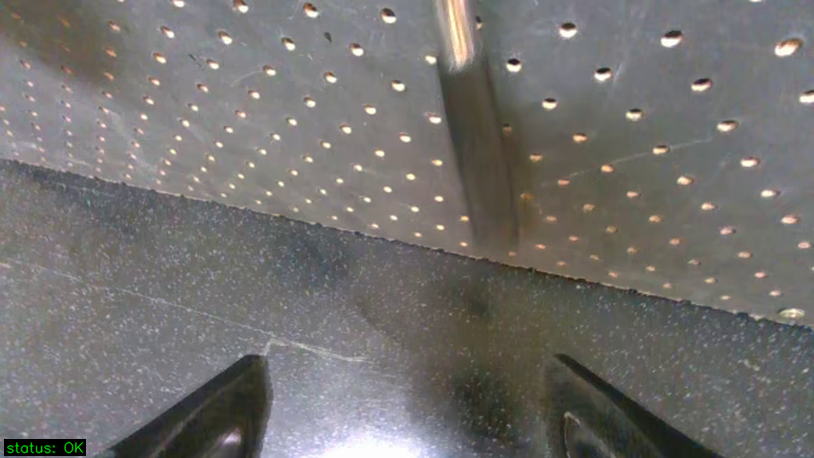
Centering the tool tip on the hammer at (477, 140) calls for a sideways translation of 2.5 centimeters to the right.
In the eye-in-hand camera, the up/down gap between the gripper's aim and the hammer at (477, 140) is 3.1 centimeters up.
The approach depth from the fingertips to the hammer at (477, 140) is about 7.8 centimeters.
